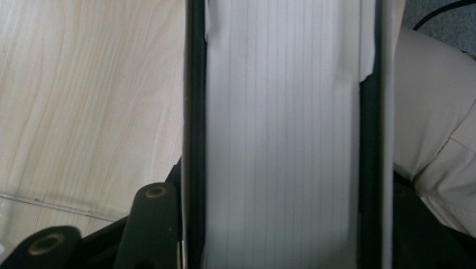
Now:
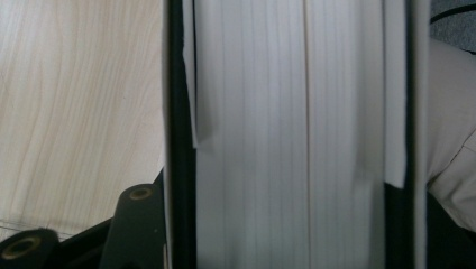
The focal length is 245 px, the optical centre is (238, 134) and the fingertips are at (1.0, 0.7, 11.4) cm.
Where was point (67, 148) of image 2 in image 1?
[66, 123]
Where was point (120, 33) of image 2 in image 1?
[122, 14]
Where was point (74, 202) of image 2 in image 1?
[71, 176]
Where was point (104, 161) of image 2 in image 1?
[102, 138]
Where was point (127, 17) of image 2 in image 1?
out of view
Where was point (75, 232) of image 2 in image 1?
[71, 206]
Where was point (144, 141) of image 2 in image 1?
[141, 120]
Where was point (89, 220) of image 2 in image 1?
[84, 194]
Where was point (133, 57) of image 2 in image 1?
[133, 38]
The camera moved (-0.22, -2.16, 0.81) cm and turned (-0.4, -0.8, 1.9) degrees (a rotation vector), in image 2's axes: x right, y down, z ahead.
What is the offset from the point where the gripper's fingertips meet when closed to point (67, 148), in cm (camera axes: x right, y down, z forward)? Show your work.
In image 1: (66, 123)
Lens distortion: small
With the camera's turn undone = (66, 123) rotated by (0.4, 0.8, -1.9) degrees = (71, 127)
Disparity in y = 127 - 148 = -21 px
Pixels from centre = 127 - 134 = -7 px
Depth = (focal length · move down - pixels from centre · move ahead) / disparity = (245 · (-2.16) - (-7) · 0.81) / (-21) = (-529.2 - (-5.67)) / (-21) = -523.53 / (-21) = 24.9 cm
Right of the camera = (x - centre x) · depth / focal length = (67 - 238) · 24.9 / 245 = -17.4 cm
Down from the camera = (y - centre y) · depth / focal length = (148 - 134) · 24.9 / 245 = 1.4 cm
Offset = (right, down, depth) - fingertips = (-17.4, 1.4, 24.9) - (1.0, 0.7, 11.4) = (-18.4, 0.7, 13.5) cm
Between the fingers? no
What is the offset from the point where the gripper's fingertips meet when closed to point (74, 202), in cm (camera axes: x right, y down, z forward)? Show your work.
In image 1: (71, 176)
Lens distortion: small
With the camera's turn undone = (71, 176) rotated by (0.4, 0.8, -1.9) degrees = (78, 179)
Disparity in y = 179 - 202 = -23 px
Pixels from centre = 179 - 134 = 45 px
Depth = (focal length · move down - pixels from centre · move ahead) / disparity = (245 · (-2.16) - 45 · 0.81) / (-23) = (-529.2 - 36.45) / (-23) = -565.65 / (-23) = 24.6 cm
Right of the camera ≈ -16.7 cm
Down from the camera ≈ 6.9 cm
Offset = (right, down, depth) - fingertips = (-16.7, 6.9, 24.6) - (1.0, 0.7, 11.4) = (-17.7, 6.2, 13.2) cm
Between the fingers? no
